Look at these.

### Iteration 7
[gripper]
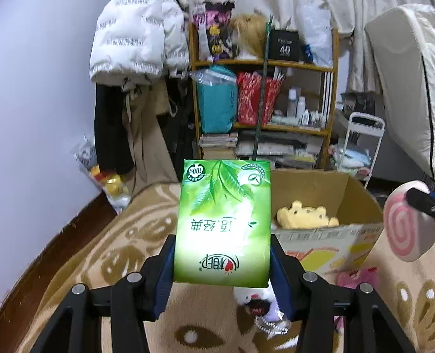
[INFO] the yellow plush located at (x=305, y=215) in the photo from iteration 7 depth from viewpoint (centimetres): 32

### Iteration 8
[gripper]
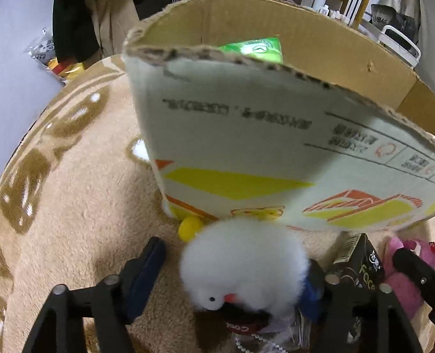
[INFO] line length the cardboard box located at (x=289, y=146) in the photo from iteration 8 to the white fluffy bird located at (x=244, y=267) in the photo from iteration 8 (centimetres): 5
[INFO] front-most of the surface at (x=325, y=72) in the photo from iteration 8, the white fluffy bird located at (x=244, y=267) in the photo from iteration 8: white fluffy bird located at (x=244, y=267) in the photo from iteration 8
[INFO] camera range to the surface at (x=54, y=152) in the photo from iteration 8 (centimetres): 15
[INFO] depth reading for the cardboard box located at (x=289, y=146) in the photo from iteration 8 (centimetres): 5
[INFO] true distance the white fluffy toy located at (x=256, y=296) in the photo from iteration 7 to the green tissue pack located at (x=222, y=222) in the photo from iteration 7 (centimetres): 16
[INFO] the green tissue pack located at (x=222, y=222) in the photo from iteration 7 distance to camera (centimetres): 10
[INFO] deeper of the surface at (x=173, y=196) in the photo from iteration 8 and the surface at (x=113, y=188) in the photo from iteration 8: surface at (x=113, y=188) in the photo from iteration 8
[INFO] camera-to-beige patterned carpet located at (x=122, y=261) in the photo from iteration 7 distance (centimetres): 30
